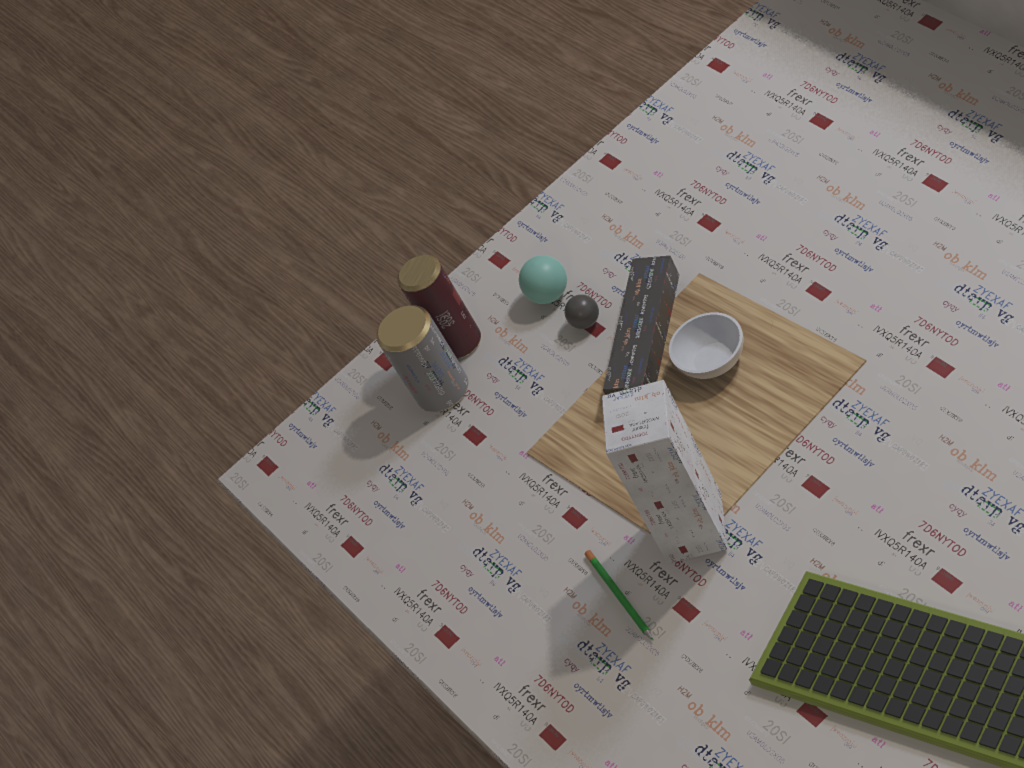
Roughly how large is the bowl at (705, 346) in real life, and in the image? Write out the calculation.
Physical size ~ 8.2 cm
Edges: (674, 362), (741, 329)
Apparent size = sqrt((741 - 674)**2 + (362 - 329)**2) = 75 px
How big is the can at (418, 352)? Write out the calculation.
Physical size ~ 13.2 cm
Edges: (392, 311), (453, 405)
Apparent size = sqrt((453 - 392)**2 + (405 - 311)**2) = 112 px
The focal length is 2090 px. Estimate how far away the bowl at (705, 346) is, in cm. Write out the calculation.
Distance from the camera = focal length * physical size / apparent size = 2090 * 8.2 / 75 = 228.5 cm
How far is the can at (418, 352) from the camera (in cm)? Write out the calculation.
Distance from the camera = focal length * physical size / apparent size = 2090 * 13.2 / 112 = 246.3 cm
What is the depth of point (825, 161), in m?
2.426
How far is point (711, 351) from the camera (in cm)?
230.3
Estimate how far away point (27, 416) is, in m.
3.765
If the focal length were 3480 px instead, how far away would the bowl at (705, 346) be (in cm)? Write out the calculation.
Distance from the camera = focal length * physical size / apparent size = 3480 * 8.2 / 75 = 380.5 cm
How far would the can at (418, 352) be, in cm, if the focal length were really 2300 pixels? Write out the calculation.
Distance from the camera = focal length * physical size / apparent size = 2300 * 13.2 / 112 = 271.1 cm
